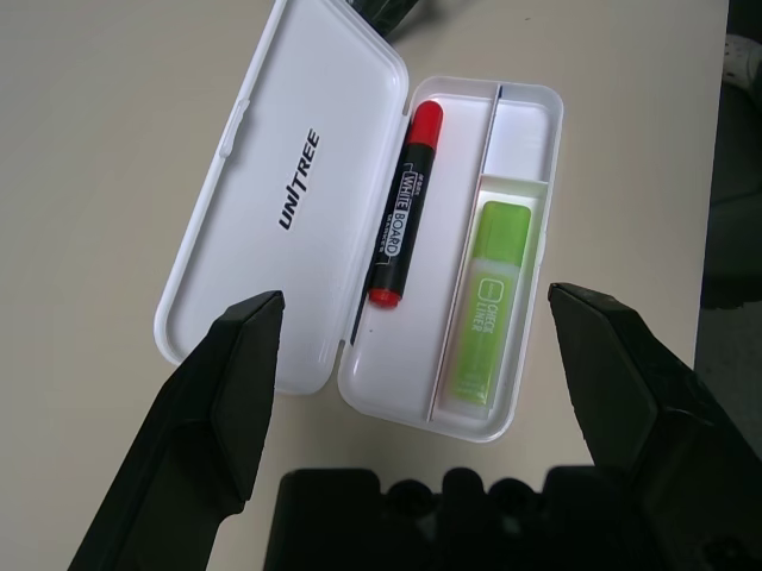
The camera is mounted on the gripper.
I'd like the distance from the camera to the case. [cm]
Relative to the camera, the case sits at a depth of 22.2cm.
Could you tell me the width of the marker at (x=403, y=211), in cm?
A gripper closing on the marker at (x=403, y=211) needs an opening of about 1.9cm.
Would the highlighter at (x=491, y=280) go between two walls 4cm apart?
Yes
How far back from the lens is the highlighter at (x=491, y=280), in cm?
The highlighter at (x=491, y=280) is at a depth of 23.5cm.
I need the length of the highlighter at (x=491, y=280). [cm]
Measured along its longest side, the highlighter at (x=491, y=280) is about 11.1cm.
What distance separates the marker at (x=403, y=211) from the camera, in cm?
The marker at (x=403, y=211) appears at a camera distance of 25.0cm.
